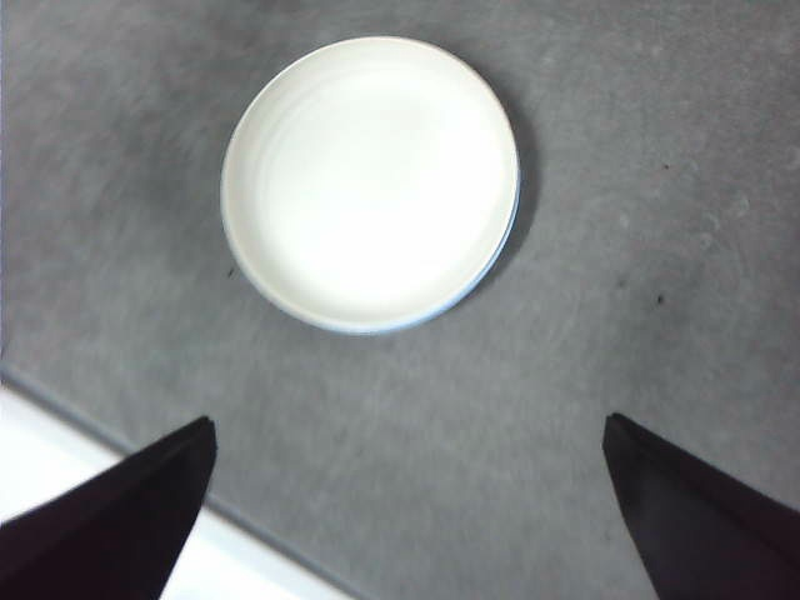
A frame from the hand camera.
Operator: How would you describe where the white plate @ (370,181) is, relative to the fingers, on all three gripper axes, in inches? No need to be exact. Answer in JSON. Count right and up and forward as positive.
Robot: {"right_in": -1, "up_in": 0, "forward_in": 12}
